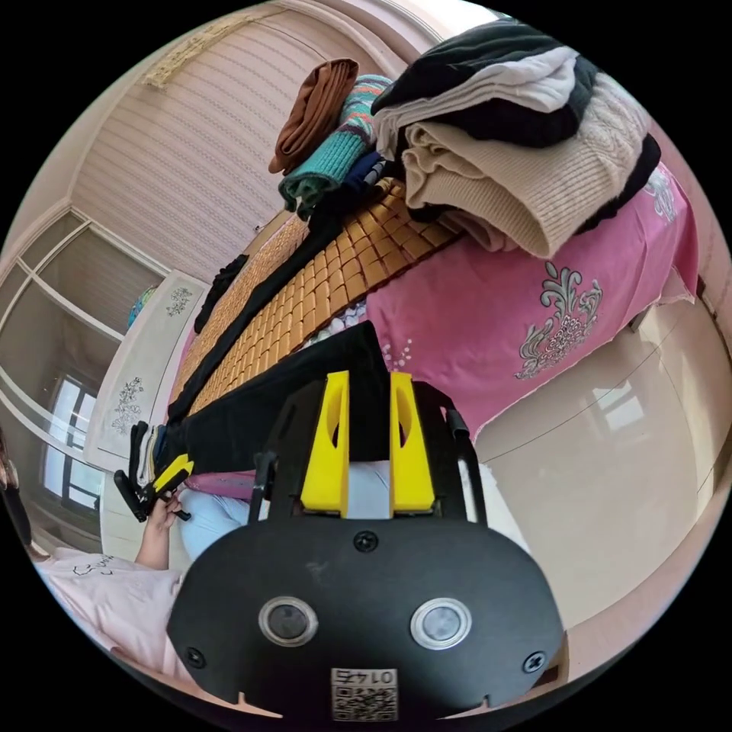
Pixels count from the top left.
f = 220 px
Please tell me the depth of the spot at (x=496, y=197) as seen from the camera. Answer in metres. 0.103 m
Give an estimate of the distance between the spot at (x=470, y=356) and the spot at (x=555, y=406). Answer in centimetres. 57.4 cm
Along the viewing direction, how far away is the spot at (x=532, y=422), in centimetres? 52.4 cm
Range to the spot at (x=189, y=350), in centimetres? 135.2 cm
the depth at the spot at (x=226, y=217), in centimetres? 149.1 cm
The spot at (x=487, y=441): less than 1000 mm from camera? yes
